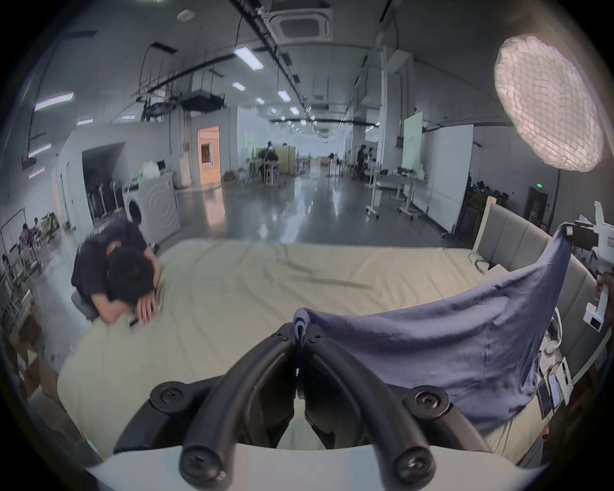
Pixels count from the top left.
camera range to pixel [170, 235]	209.3 centimetres
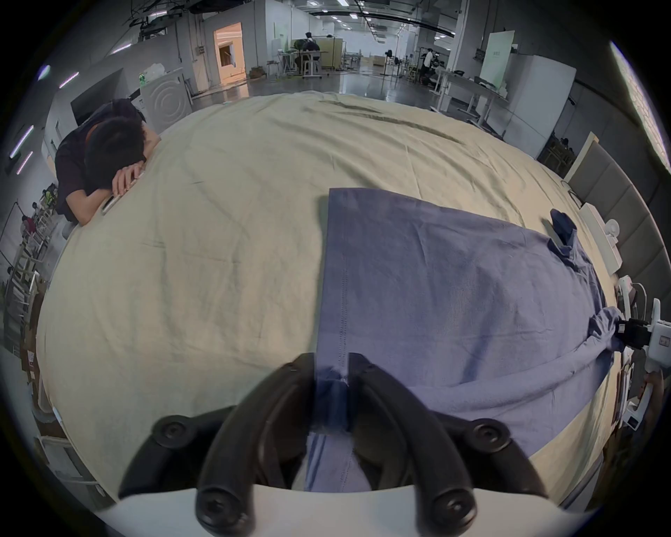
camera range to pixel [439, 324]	15.2 centimetres
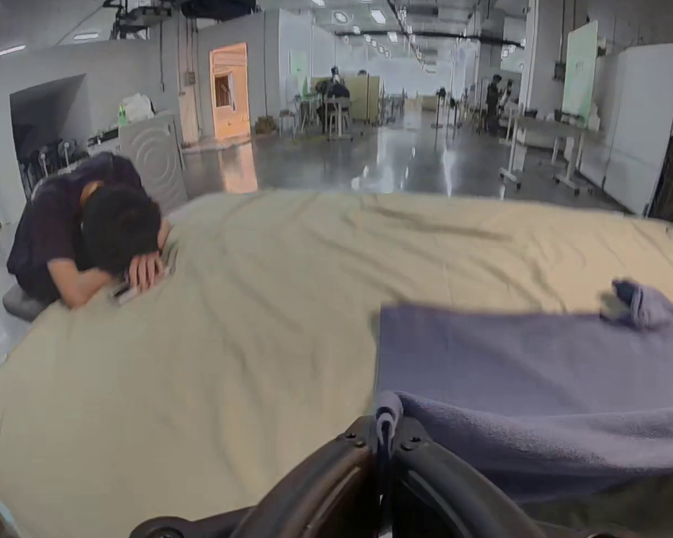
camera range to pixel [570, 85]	295.4 centimetres
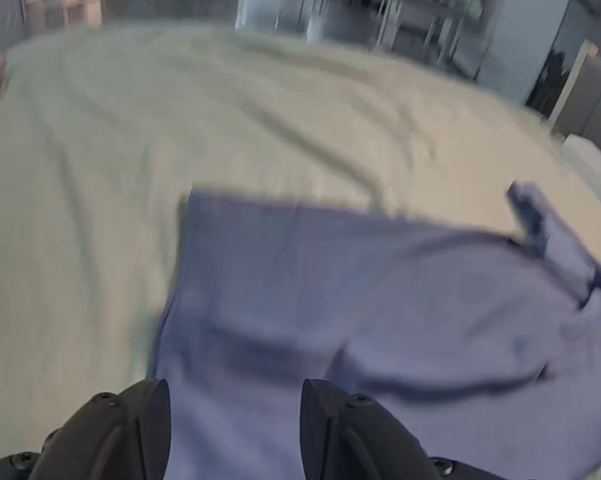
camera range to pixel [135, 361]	18.7 centimetres
